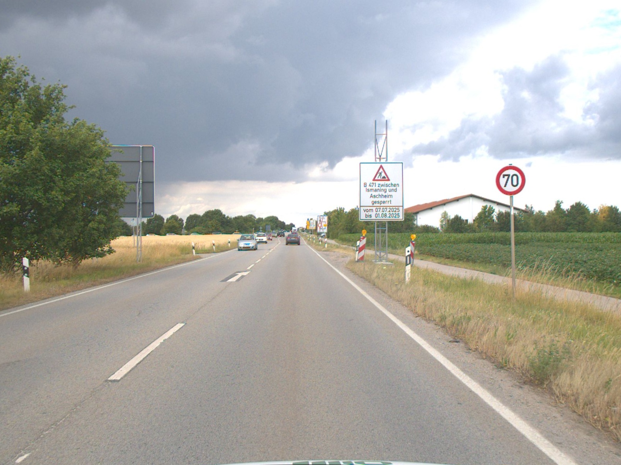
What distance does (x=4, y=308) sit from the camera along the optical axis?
13282mm

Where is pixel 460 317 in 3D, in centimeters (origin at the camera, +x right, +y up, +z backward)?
(232, -126, -973)

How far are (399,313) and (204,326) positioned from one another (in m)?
3.79

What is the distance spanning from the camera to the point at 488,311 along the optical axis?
9.96 meters

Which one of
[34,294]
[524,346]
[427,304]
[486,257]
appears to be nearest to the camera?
[524,346]

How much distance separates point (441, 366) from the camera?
282 inches

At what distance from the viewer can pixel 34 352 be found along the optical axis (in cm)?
811

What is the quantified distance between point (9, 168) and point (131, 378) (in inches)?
553

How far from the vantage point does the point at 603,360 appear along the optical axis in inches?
243

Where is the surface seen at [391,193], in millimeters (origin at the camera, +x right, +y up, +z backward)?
(3620, 1672, -27897)

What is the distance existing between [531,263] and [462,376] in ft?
67.1

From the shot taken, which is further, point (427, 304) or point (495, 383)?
point (427, 304)

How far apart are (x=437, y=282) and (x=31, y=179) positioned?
12494mm

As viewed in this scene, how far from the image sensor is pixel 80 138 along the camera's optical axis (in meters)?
20.3

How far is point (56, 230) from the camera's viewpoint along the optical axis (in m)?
19.8

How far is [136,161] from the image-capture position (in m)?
31.8

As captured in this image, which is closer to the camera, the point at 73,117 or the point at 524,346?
the point at 524,346

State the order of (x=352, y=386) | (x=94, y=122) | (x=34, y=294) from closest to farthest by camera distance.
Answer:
(x=352, y=386), (x=34, y=294), (x=94, y=122)

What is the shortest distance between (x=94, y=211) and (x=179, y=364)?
19.8 meters

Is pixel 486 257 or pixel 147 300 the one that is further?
pixel 486 257

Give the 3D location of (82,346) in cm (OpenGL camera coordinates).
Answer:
(-306, -146, -841)

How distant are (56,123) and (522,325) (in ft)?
56.6

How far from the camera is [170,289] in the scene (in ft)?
55.6
